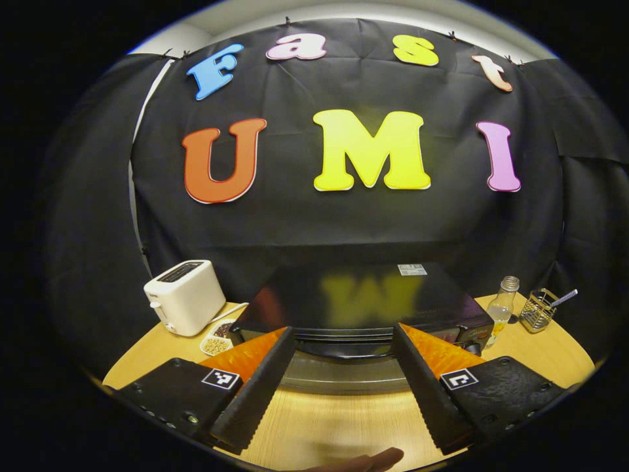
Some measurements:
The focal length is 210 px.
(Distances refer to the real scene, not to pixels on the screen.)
How far is the spot at (x=441, y=172) to the spot at (x=405, y=333)?
0.573m

How far is the spot at (x=440, y=214) from me, looking through this camera?
0.528m

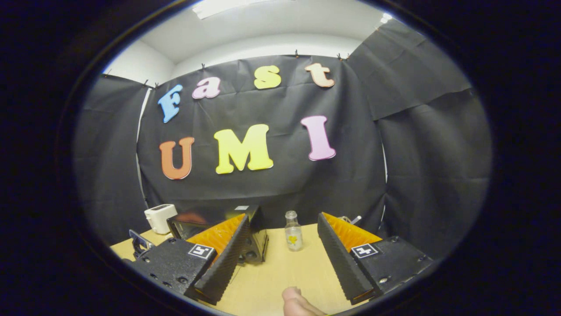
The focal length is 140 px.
How far is the spot at (x=162, y=133) to the spot at (x=386, y=230)?
1.837m

How far is the spot at (x=386, y=230) from me, looking through this camera?
0.664m

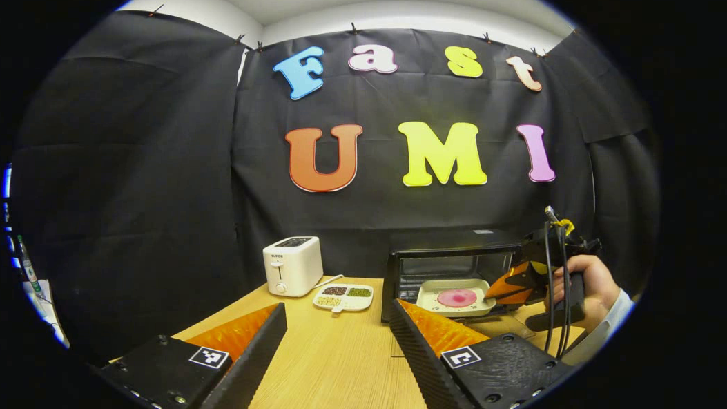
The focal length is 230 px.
How far is the spot at (x=462, y=167) to the spot at (x=198, y=155)?
1.020m

How far is the spot at (x=284, y=107) from me, looking through this camera?
0.875m

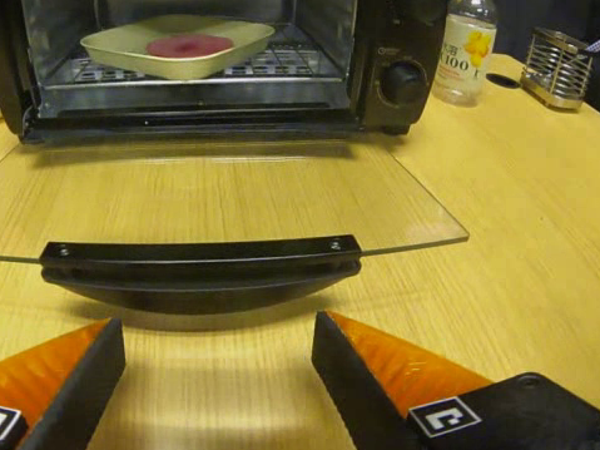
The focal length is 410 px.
How far is the spot at (x=402, y=266) to the spot at (x=21, y=115)?
0.303m

How far is the spot at (x=337, y=127) from me, looking through this camera?
0.306m

